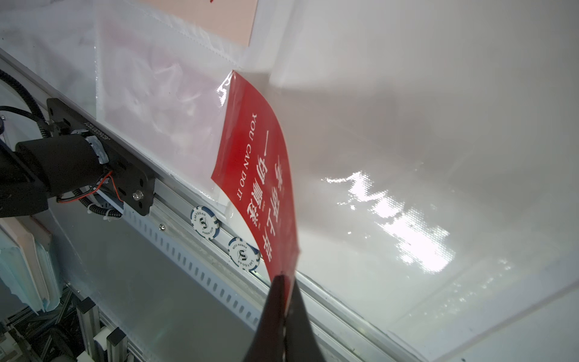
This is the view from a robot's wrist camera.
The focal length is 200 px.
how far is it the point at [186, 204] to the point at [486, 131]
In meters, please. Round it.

The distance is about 0.26 m.

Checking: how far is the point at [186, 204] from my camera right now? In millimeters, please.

Depth: 237 mm.

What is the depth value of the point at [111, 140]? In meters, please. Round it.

0.25 m from the camera.

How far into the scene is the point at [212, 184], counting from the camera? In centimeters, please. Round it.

Somewhere near 20 cm.

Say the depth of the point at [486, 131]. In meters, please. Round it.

Around 0.11 m.

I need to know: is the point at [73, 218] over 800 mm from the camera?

no

